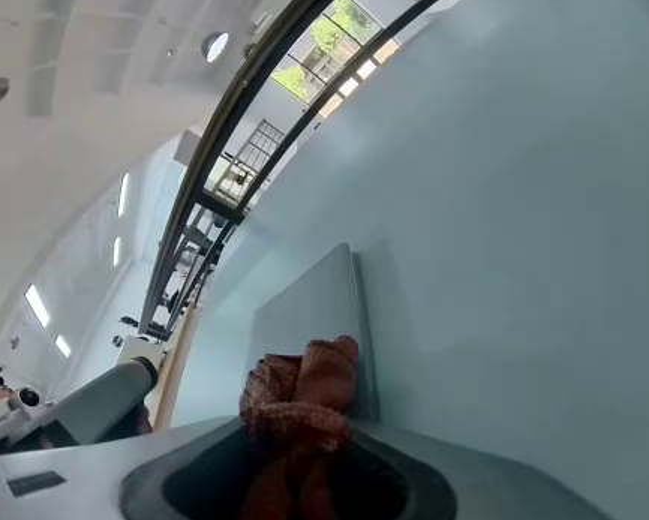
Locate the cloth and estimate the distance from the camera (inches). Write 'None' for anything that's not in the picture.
(296,427), 2.7 inches
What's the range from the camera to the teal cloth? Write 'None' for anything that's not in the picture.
None
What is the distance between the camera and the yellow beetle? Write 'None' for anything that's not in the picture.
None
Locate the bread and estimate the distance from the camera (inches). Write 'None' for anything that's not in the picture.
None
